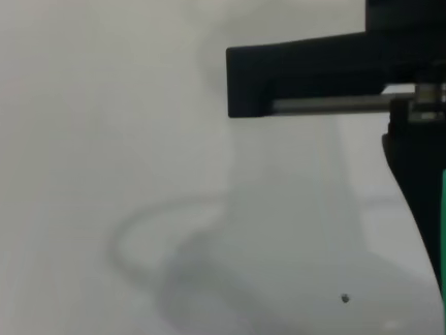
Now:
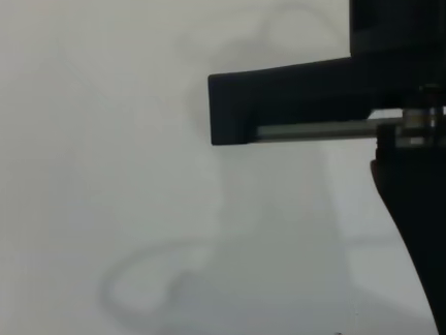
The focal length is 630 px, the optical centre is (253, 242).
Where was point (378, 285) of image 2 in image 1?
[386, 250]
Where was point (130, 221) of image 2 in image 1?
[138, 178]
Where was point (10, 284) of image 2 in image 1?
[17, 237]
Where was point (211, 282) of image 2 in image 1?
[218, 241]
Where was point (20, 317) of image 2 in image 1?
[26, 270]
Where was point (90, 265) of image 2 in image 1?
[97, 220]
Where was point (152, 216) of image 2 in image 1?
[160, 173]
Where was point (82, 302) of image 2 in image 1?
[88, 257]
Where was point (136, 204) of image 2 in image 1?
[145, 160]
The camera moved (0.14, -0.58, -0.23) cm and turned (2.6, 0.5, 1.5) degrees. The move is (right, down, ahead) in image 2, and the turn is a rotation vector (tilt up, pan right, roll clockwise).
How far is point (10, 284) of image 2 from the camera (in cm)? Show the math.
Match in image 1: (17, 237)
Lens distortion: small
Corrected for the turn = (17, 237) rotated by (-2.6, -0.5, -1.5) degrees = (11, 272)
Parallax in y = 272 − 284 = -12 px
Pixels from centre = 272 − 242 = 30 px
Depth = (focal length × move down − pixels from centre × move ahead) ÷ parallax = (630 × (-0.58) − 30 × (-0.23)) ÷ (-12) = (-365.4 − (-6.9)) ÷ (-12) = -358.5 ÷ (-12) = 29.9 cm
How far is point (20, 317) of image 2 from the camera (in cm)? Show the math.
Match in image 1: (26, 270)
Lens distortion: small
Corrected for the turn = (26, 270) rotated by (-2.6, -0.5, -1.5) degrees = (20, 305)
Parallax in y = 305 − 317 = -12 px
Pixels from centre = 305 − 242 = 63 px
Depth = (focal length × move down − pixels from centre × move ahead) ÷ parallax = (630 × (-0.58) − 63 × (-0.23)) ÷ (-12) = (-365.4 − (-14.49)) ÷ (-12) = -350.91 ÷ (-12) = 29.2 cm
